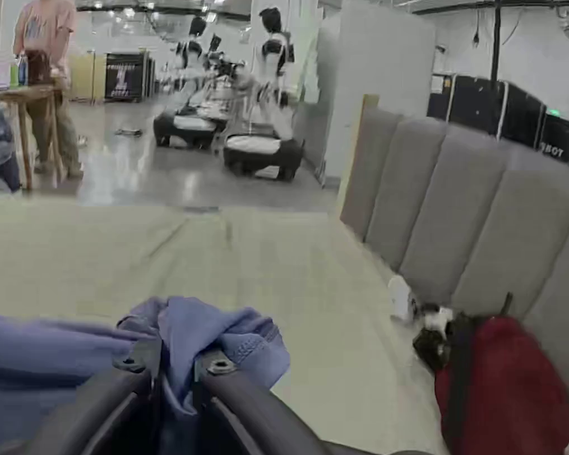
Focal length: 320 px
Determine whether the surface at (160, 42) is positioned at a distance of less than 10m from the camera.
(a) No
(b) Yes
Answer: b
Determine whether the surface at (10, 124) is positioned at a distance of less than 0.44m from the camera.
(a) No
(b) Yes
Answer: a
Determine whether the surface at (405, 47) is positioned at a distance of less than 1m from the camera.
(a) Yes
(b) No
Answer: b
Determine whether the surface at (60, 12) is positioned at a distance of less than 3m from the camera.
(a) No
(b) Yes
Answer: b
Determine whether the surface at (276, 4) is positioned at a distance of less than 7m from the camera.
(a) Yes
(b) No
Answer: a
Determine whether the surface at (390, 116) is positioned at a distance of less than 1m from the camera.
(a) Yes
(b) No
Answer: a
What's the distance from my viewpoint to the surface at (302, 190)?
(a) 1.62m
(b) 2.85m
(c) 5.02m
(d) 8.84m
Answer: b
